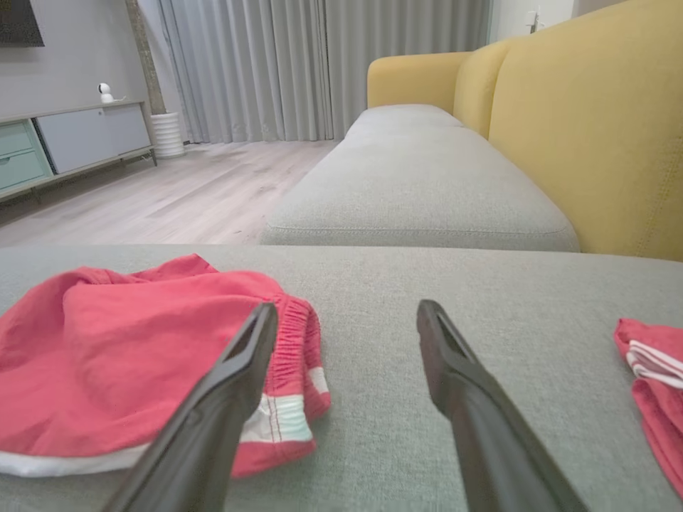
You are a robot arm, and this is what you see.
Which of these two is further from the camera: the spot at (62, 166), the spot at (295, 107)? the spot at (295, 107)
At what distance from the camera does the spot at (306, 136) appear? roughly 3.71 meters
How far away from the viewer does the spot at (151, 199) sit? roughly 2.06 meters
Estimate the distance between the camera and the spot at (45, 159). roughly 2.01 meters
Does the spot at (117, 36) fall at a range of less than 1.6 meters from the camera? (yes/no) no
i need the depth for the spot at (616, 494) roughly 0.15 meters
